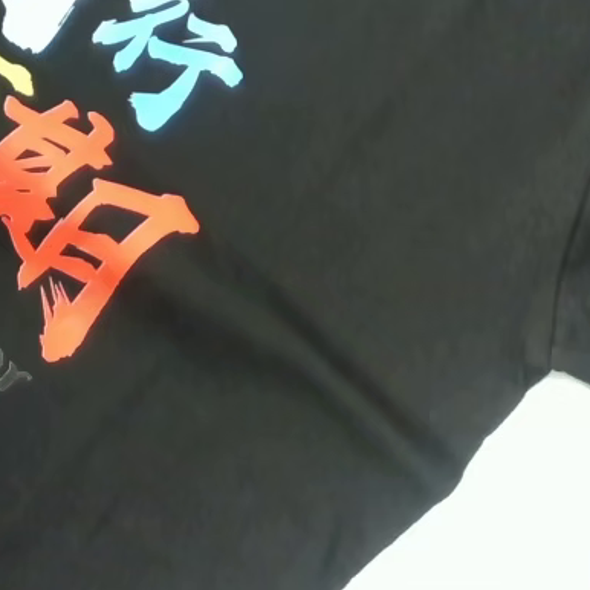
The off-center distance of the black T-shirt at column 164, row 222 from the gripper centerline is 17mm left.
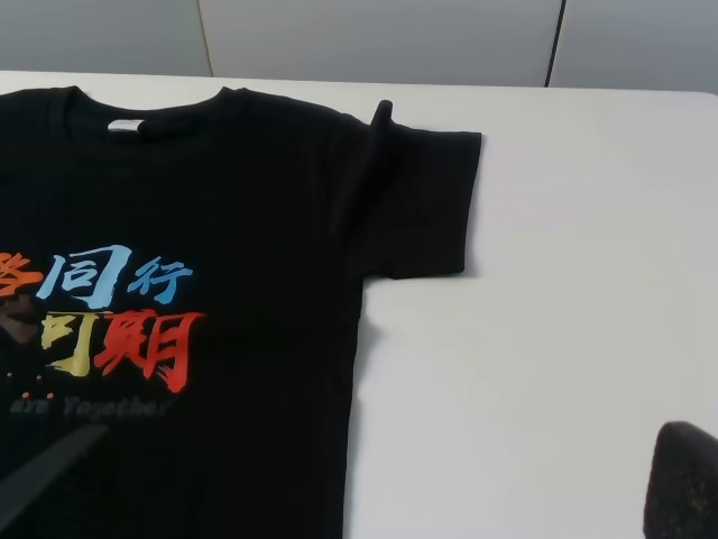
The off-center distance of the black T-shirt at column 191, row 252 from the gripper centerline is 126mm left.
